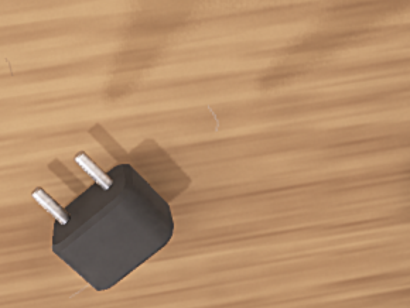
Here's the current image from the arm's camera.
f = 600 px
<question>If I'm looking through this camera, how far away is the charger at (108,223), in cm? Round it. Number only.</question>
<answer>19</answer>
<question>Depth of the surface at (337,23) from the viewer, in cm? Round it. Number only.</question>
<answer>20</answer>
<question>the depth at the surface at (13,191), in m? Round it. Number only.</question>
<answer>0.21</answer>
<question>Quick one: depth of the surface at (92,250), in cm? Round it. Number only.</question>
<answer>19</answer>
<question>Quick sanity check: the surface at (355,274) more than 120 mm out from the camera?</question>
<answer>Yes</answer>
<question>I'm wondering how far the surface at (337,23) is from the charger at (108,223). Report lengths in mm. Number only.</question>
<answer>99</answer>
